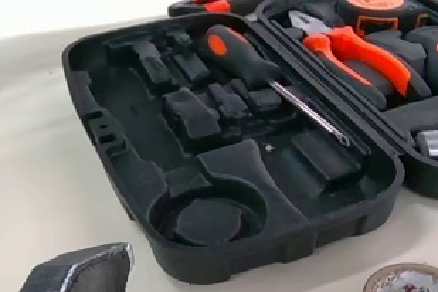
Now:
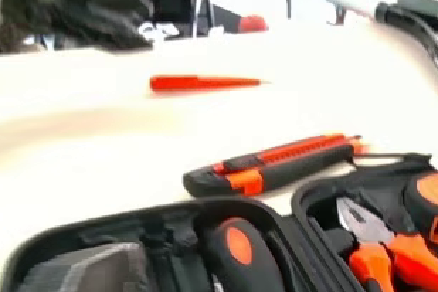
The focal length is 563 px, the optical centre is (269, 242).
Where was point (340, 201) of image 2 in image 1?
[291, 13]
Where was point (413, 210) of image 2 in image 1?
[343, 14]
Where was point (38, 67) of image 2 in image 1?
out of view
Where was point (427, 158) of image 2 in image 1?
out of view
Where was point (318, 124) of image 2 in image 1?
out of view
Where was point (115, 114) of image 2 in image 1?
out of view
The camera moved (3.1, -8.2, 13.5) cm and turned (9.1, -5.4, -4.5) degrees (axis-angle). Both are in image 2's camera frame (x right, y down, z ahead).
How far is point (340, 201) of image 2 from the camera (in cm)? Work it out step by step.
Same point in image 1: (291, 13)
Lens distortion: small
With the camera's turn undone = (291, 13) rotated by (-9.1, 5.4, 4.5) degrees = (356, 114)
Disparity in y = 114 − 201 = -87 px
Pixels from centre = 114 − 242 = -128 px
Depth = (focal length × move down − pixels from centre × move ahead) ÷ disparity = (563 × (-8.2) − (-128) × 13.5) ÷ (-87) = (-4616.6 − (-1728)) ÷ (-87) = -2888.6 ÷ (-87) = 33.2 cm
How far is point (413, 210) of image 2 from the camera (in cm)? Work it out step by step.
Same point in image 1: (343, 14)
Lens distortion: small
With the camera's turn undone = (343, 14) rotated by (-9.1, 5.4, 4.5) degrees = (407, 118)
Disparity in y = 118 − 210 = -92 px
Pixels from centre = 118 − 242 = -124 px
Depth = (focal length × move down − pixels from centre × move ahead) ÷ disparity = (563 × (-8.2) − (-124) × 13.5) ÷ (-92) = (-4616.6 − (-1674)) ÷ (-92) = -2942.6 ÷ (-92) = 32.0 cm
